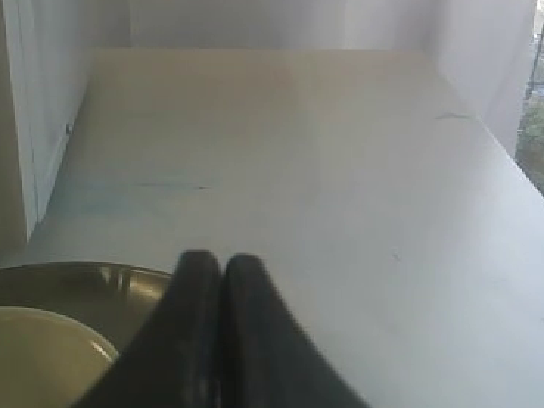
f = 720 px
Need the closer of point column 34, row 304 and point column 401, row 33 to the camera.
Comparing point column 34, row 304 with point column 401, row 33, the nearer to the camera is point column 34, row 304.

From where this photo was taken, how far away is point column 503, row 379?
Along the camera's viewing axis, point column 503, row 379 is 0.377 meters out.

Determine whether point column 280, row 39 or point column 415, row 171 is closer to the camera.
Between point column 280, row 39 and point column 415, row 171, the lens is nearest to point column 415, row 171.

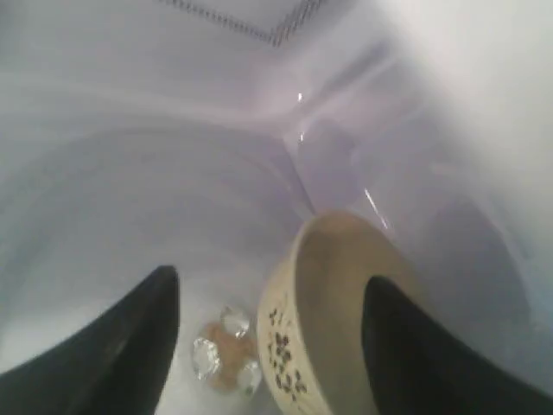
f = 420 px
Need the closer of point column 475, row 306 and point column 177, row 296 to the camera.
Comparing point column 475, row 306 with point column 177, row 296, the nearer to the camera is point column 177, row 296.

From where this photo was taken, how far away is point column 22, row 349?
Along the camera's viewing axis, point column 22, row 349 is 0.156 meters out.

Determine whether point column 350, row 169 or point column 317, row 254 is closer to the camera.
Between point column 350, row 169 and point column 317, row 254, the lens is nearest to point column 317, row 254.

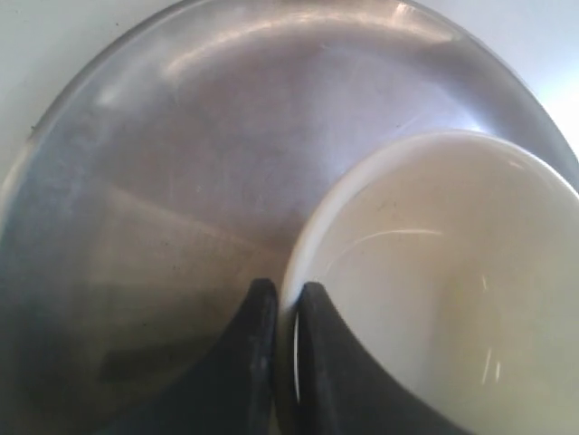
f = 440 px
From where this photo was taken, how far away is point column 272, row 236?
Along the camera's viewing axis, point column 272, row 236 is 0.153 meters out.

